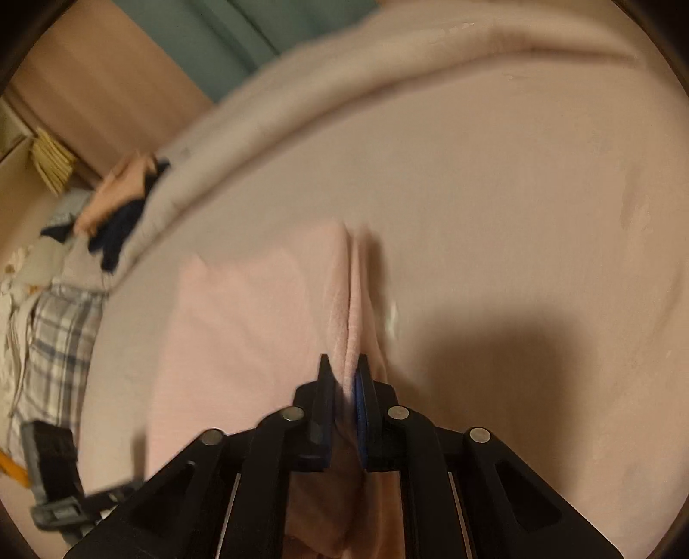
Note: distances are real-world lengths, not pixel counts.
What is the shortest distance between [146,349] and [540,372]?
0.42m

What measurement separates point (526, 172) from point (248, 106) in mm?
595

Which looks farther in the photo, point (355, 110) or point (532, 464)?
point (355, 110)

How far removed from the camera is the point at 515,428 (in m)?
0.08

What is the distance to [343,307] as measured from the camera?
11.6 cm

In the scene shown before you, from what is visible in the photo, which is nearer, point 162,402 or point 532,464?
point 532,464

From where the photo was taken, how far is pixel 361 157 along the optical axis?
0.23 m

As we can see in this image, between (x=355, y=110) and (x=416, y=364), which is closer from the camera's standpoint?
(x=416, y=364)

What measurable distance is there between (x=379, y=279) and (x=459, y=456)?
0.364 ft

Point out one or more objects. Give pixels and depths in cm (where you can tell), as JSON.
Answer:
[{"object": "small white label", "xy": [392, 318], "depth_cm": 14.0}, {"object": "plaid cloth", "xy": [56, 344]}]

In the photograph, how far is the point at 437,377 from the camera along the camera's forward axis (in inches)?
4.47

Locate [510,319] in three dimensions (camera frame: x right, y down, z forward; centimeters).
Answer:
(7.8, 1.1, 10.8)

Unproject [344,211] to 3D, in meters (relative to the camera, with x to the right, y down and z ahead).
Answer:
(0.000, -0.066, 0.202)

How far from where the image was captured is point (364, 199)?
0.20 meters

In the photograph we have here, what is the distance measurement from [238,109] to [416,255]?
2.161ft

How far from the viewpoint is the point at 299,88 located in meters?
0.29

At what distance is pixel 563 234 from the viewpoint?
10.7cm

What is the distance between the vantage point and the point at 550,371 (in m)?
0.09
